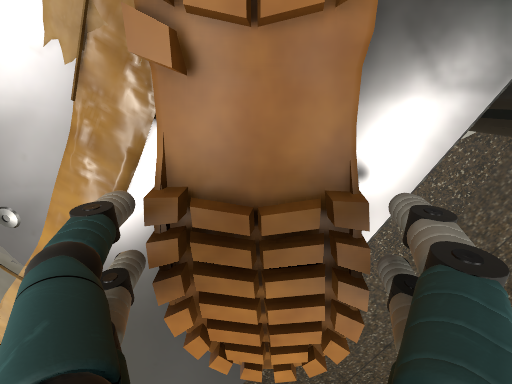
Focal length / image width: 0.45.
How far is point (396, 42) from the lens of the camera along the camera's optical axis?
0.13m

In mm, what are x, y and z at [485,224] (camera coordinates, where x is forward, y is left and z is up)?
(990, -935, -132)

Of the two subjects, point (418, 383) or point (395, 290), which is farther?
point (395, 290)

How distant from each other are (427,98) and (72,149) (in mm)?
213

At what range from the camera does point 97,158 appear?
15.3 cm

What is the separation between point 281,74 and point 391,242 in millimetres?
1117

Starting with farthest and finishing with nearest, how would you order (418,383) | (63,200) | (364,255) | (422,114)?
(63,200) > (422,114) > (364,255) > (418,383)

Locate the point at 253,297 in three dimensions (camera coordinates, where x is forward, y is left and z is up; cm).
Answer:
(12.9, 0.1, -5.6)

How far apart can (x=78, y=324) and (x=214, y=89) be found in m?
0.10

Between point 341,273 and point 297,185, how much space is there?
0.06 m

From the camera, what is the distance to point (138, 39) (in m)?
0.09

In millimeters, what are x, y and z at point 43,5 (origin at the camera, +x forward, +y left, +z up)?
(127, 111, 97)

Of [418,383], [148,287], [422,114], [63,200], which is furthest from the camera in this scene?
[148,287]

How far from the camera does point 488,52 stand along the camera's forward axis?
129 millimetres

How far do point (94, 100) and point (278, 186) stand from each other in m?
0.12

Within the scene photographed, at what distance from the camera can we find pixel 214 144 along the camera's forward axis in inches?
4.57

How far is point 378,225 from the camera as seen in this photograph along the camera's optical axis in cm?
16.6

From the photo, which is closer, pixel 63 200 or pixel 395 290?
pixel 395 290

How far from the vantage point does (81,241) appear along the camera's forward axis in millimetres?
80

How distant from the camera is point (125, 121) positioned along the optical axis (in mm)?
144

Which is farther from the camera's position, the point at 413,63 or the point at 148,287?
the point at 148,287

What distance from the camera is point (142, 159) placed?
0.15 metres

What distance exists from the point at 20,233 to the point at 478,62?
31.1 centimetres
